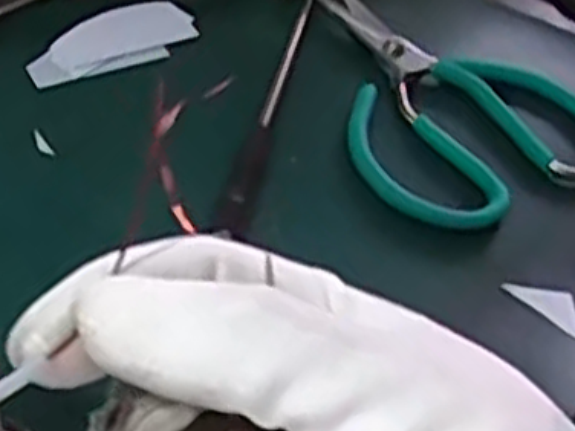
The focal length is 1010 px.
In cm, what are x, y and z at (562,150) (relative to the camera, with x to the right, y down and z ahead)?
(13.0, -3.1, 48.5)

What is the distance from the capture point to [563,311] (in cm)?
41.8

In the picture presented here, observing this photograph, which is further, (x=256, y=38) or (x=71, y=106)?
(x=256, y=38)

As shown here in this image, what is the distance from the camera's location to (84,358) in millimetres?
176

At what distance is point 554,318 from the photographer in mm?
415

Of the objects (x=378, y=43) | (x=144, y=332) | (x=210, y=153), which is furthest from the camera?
(x=378, y=43)

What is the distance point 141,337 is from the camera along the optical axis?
0.170m

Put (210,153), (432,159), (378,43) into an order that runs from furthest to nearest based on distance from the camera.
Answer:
(378,43)
(432,159)
(210,153)

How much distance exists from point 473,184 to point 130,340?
0.315 metres

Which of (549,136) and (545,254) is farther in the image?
(549,136)

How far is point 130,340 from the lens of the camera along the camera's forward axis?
0.171 metres

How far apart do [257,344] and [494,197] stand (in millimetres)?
303

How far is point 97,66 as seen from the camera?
1.644 ft

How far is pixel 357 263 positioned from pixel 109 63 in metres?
0.168

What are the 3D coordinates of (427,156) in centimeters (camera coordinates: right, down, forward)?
(6.5, -2.7, 47.5)

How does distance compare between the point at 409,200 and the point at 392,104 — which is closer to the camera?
the point at 409,200

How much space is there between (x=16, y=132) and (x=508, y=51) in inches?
11.02

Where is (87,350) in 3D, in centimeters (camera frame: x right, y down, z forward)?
(-3.5, 2.4, 17.5)

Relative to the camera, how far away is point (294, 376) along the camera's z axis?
0.170 meters

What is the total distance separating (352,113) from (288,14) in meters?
0.091

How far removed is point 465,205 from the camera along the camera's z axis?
17.54 inches

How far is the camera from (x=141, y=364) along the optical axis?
0.172m

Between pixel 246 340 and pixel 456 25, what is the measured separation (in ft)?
1.518
